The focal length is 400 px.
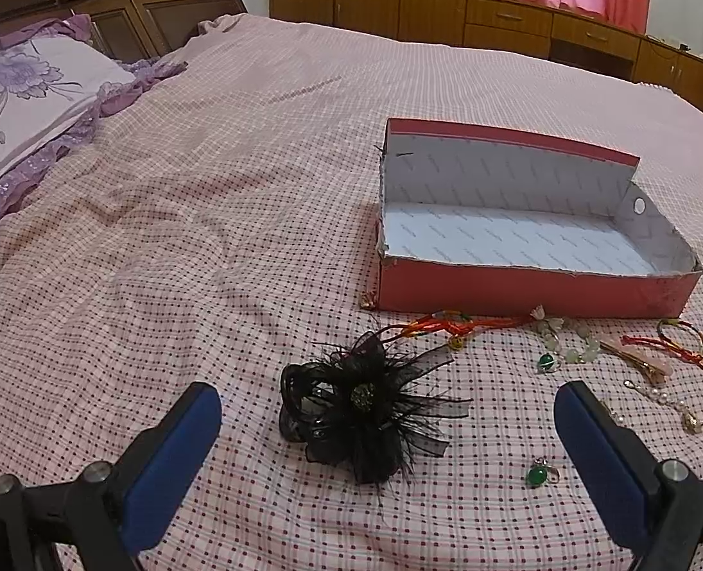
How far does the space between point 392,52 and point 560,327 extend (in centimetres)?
101.0

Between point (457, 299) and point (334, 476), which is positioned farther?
point (457, 299)

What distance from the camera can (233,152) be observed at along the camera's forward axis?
18.49 inches

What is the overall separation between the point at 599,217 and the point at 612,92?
2.658 ft

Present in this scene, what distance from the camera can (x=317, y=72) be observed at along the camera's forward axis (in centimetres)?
80.4

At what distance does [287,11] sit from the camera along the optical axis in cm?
191.3

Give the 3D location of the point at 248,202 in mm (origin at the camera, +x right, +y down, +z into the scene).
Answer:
(-104, -82, 381)

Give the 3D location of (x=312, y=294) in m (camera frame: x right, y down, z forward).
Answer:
(-0.028, 0.007, 0.285)

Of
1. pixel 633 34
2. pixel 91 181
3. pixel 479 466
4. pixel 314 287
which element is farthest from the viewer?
pixel 633 34

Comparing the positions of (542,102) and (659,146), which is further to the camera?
(542,102)

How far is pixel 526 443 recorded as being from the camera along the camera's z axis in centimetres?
18.6

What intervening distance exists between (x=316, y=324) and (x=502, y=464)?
0.142 m

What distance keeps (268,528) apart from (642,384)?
0.251m

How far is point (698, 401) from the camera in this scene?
0.191 metres

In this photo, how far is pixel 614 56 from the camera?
66.96 inches

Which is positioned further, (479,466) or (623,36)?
(623,36)

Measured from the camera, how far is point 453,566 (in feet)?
0.451

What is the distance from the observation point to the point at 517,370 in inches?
8.83

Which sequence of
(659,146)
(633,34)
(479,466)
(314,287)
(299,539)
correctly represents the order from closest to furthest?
(299,539) → (479,466) → (314,287) → (659,146) → (633,34)

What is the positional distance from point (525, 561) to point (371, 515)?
3.01 inches

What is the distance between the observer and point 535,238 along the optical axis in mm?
345

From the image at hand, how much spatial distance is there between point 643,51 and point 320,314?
2659mm

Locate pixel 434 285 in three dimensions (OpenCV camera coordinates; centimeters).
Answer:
(5.4, 0.0, 25.5)
